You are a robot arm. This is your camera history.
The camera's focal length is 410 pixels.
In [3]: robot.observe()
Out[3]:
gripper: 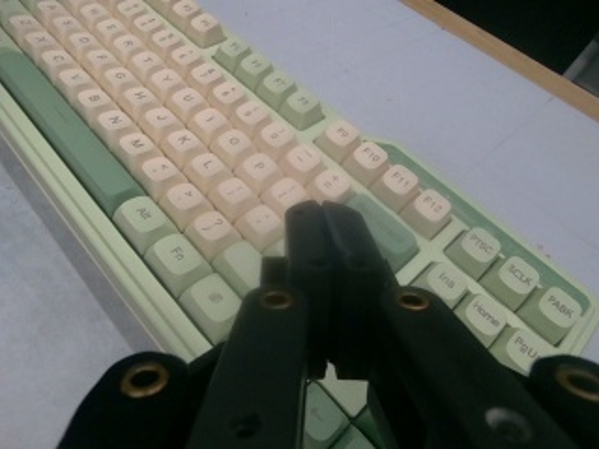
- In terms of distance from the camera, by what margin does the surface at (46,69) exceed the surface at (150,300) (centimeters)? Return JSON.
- {"answer_cm": 5.4}
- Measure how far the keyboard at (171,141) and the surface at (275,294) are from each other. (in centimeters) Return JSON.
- {"answer_cm": 13.7}
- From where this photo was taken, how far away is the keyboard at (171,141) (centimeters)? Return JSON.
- {"answer_cm": 18.7}
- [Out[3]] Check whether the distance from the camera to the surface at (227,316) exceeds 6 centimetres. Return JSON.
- {"answer": true}
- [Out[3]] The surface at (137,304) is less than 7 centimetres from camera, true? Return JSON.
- {"answer": false}
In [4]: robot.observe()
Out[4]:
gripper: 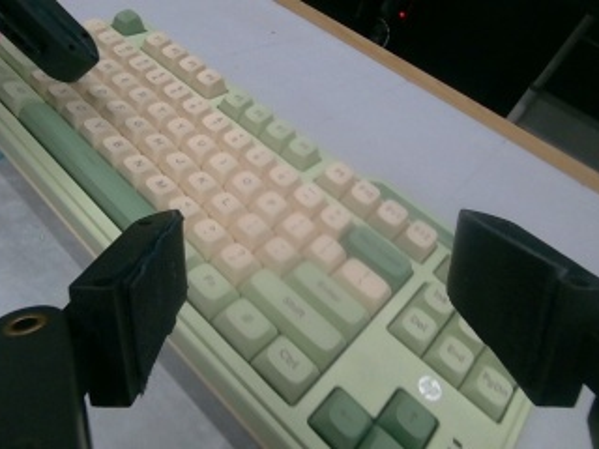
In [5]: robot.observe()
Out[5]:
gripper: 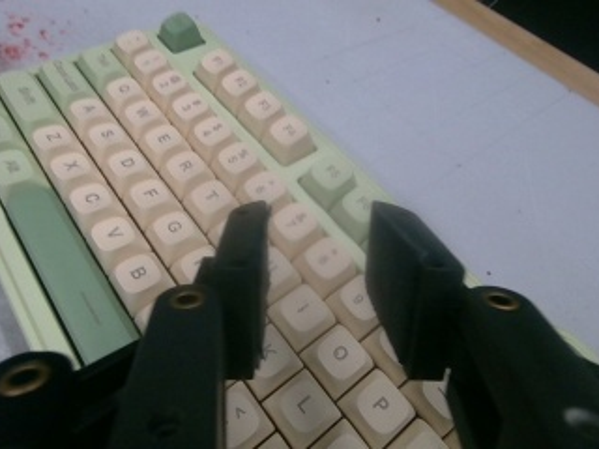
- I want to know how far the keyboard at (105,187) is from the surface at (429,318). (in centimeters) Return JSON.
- {"answer_cm": 13.1}
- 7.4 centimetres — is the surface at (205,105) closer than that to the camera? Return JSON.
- {"answer": false}
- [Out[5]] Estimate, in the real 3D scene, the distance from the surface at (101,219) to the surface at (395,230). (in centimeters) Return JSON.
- {"answer_cm": 10.9}
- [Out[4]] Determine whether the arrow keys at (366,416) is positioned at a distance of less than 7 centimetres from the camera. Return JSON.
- {"answer": false}
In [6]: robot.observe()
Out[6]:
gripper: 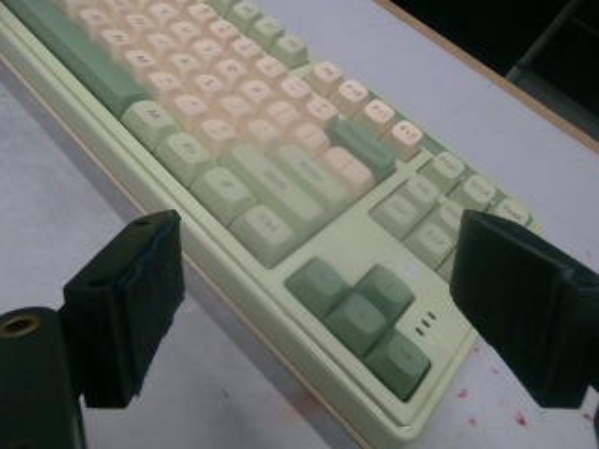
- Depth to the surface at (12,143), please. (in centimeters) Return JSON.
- {"answer_cm": 17.1}
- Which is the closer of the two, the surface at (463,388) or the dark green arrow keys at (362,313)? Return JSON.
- {"answer": "dark green arrow keys at (362,313)"}
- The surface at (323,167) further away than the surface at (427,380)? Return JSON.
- {"answer": true}
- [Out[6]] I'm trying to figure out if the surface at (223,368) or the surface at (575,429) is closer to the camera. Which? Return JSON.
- {"answer": "surface at (223,368)"}
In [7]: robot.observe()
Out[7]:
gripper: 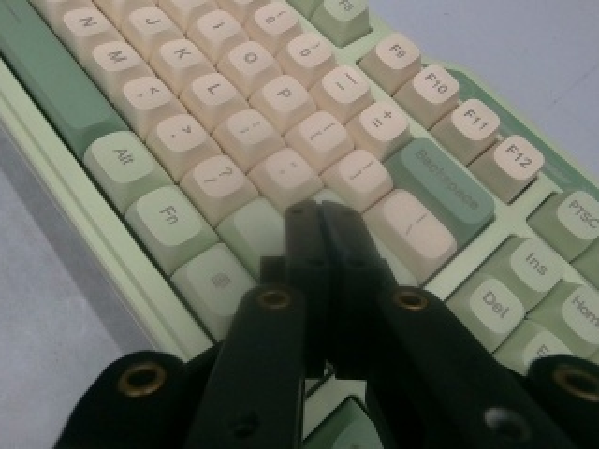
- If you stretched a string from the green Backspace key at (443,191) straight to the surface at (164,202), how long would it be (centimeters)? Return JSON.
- {"answer_cm": 8.4}
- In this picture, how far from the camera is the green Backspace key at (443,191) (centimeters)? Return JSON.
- {"answer_cm": 12.9}
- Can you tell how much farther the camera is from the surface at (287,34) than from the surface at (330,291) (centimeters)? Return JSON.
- {"answer_cm": 6.6}
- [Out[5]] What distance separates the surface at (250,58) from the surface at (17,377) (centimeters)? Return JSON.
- {"answer_cm": 25.1}
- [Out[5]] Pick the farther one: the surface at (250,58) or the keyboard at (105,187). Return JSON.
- {"answer": "surface at (250,58)"}
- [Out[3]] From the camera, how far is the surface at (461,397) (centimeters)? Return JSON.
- {"answer_cm": 5.3}
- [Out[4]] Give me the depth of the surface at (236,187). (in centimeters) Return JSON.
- {"answer_cm": 21.6}
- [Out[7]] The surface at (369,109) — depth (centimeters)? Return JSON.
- {"answer_cm": 13.8}
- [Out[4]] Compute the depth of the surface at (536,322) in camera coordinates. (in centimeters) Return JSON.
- {"answer_cm": 7.5}
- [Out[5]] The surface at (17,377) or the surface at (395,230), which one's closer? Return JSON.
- {"answer": "surface at (17,377)"}
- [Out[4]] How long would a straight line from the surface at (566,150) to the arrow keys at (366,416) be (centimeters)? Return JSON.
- {"answer_cm": 164.9}
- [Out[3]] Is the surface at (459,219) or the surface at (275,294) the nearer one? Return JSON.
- {"answer": "surface at (275,294)"}
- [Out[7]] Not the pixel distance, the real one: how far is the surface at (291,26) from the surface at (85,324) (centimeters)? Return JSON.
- {"answer_cm": 12.3}
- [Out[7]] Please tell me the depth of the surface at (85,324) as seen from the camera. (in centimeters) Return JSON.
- {"answer_cm": 11.9}
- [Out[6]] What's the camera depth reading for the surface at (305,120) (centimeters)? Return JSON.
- {"answer_cm": 20.7}
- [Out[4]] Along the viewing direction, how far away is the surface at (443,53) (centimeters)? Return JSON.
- {"answer_cm": 167.0}
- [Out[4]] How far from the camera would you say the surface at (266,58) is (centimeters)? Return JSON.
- {"answer_cm": 39.8}
